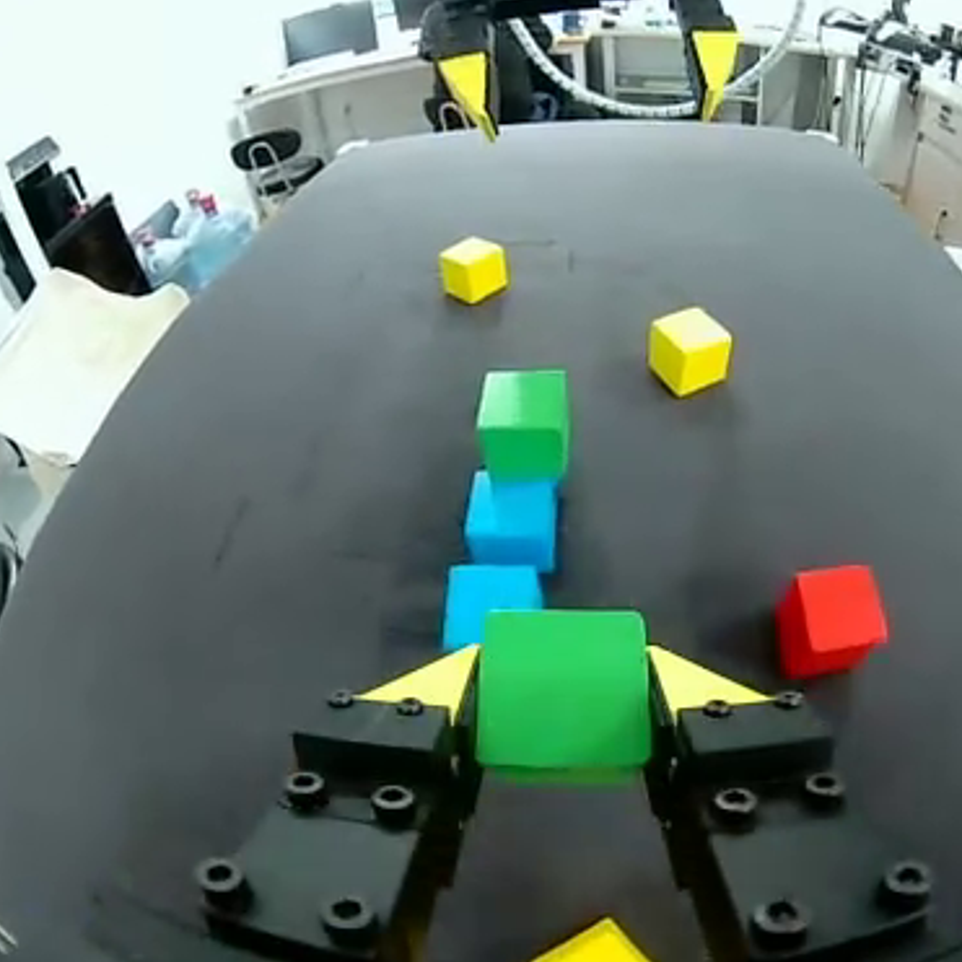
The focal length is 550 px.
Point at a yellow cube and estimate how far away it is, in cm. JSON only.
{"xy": [688, 356], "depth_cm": 25.9}
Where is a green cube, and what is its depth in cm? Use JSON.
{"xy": [563, 675], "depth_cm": 9.3}
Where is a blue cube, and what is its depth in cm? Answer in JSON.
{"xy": [481, 589], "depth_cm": 18.1}
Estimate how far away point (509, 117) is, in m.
1.679
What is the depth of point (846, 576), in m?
0.172
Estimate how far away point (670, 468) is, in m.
0.250
